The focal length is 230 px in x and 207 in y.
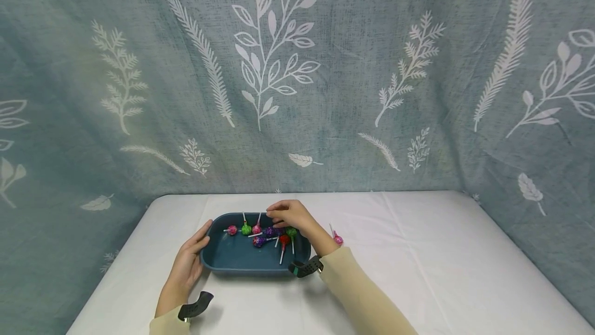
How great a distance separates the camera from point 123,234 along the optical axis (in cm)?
64.3

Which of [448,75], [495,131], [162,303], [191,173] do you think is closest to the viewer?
[162,303]

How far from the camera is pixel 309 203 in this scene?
703mm

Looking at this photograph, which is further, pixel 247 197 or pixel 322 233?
pixel 247 197

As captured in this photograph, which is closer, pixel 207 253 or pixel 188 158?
pixel 207 253

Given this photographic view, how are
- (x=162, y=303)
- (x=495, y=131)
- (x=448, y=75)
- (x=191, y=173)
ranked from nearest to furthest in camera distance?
(x=162, y=303)
(x=448, y=75)
(x=495, y=131)
(x=191, y=173)

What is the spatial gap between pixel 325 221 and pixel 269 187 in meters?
0.212

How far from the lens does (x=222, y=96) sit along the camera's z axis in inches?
20.39

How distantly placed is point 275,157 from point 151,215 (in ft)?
1.370

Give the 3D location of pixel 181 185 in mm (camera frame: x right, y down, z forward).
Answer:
(-345, 66, 730)

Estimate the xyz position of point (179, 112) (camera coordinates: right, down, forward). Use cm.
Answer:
(-26.3, -14.4, 54.4)

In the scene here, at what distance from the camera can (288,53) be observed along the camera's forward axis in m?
0.465

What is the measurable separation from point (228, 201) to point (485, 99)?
725mm

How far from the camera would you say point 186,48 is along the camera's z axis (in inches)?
17.65

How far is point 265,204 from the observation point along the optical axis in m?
0.720

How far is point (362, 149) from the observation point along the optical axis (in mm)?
635

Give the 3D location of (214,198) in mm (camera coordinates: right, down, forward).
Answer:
(-247, 114, 746)

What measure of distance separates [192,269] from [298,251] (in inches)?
9.43

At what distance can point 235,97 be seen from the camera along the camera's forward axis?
506mm

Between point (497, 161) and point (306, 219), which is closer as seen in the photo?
point (306, 219)

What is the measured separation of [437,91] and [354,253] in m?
0.463

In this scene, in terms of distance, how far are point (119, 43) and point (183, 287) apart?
0.538 m

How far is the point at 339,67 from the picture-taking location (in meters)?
0.471
